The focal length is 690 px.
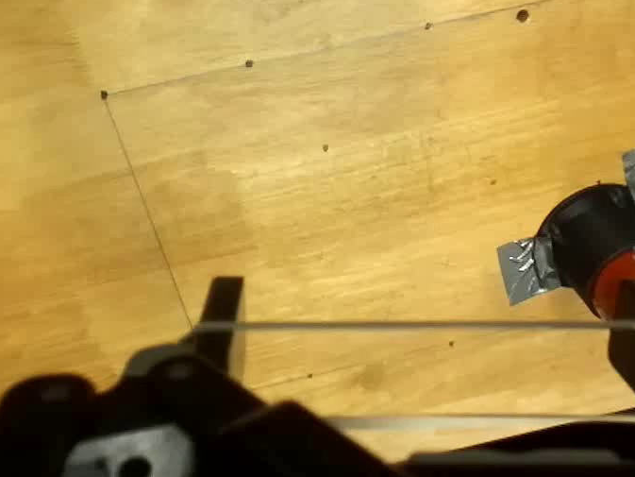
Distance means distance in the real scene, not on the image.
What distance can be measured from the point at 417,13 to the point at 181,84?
170 mm

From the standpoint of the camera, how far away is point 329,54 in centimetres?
47.7

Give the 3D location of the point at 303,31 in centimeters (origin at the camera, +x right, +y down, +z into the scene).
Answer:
(-1.0, -14.1, 46.5)

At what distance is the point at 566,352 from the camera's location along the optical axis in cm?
67.2

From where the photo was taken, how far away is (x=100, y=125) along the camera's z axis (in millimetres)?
479

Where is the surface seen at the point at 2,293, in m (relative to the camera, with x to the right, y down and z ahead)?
(-0.248, 0.043, 0.542)

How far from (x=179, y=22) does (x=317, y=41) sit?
9.4cm

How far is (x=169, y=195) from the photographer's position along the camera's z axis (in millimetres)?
517

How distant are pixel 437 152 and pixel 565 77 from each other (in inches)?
4.30

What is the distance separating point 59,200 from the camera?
505 mm

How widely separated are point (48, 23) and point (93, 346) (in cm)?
27.5

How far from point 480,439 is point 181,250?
373 millimetres

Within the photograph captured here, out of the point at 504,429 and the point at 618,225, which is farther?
the point at 504,429

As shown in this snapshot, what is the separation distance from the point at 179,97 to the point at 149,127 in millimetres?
32

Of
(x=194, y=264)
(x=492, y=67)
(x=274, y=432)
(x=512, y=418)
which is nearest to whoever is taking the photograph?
(x=274, y=432)

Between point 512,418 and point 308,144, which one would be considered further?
point 512,418

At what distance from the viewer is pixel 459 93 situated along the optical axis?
510 millimetres

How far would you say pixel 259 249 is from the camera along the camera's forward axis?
55.7cm

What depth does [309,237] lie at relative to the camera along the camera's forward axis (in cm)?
55.8

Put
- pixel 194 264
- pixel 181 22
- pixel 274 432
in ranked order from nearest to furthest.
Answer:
pixel 274 432, pixel 181 22, pixel 194 264

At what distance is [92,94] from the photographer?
466 millimetres

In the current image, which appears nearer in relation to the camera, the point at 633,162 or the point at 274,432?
the point at 274,432

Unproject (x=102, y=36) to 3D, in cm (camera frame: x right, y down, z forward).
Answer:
(-14.1, -13.3, 44.5)
